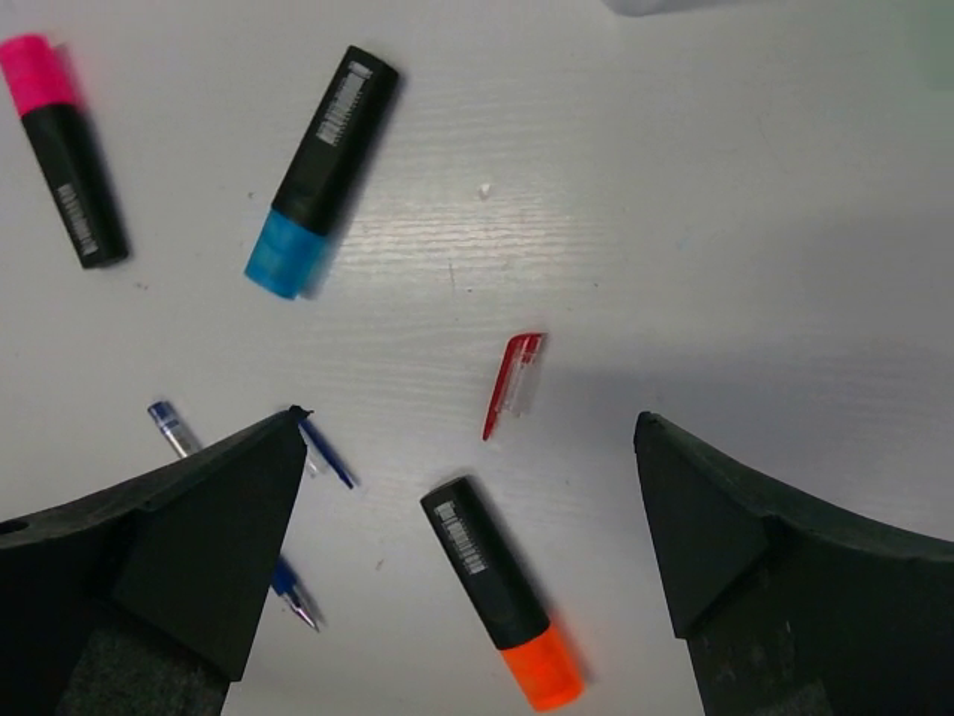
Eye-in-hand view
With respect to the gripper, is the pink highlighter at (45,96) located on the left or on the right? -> left
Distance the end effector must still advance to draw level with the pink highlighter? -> 17.6 cm
